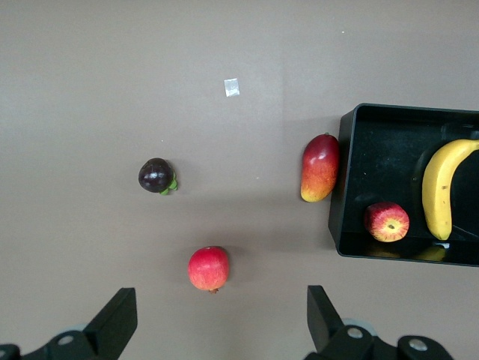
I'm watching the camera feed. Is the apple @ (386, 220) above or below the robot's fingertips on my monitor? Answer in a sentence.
The apple @ (386, 220) appears above the robot's fingertips in the shot.

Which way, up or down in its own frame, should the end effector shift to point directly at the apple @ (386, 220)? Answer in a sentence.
Go down.

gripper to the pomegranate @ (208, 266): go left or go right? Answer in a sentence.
I'm going with left.

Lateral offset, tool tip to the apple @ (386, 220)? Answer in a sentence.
That's 25.6 cm to the right.

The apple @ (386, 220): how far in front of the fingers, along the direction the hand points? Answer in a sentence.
It's 32.7 cm.

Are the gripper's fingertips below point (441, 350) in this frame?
No.

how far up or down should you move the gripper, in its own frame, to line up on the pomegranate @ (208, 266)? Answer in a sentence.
It's 11.8 cm down.

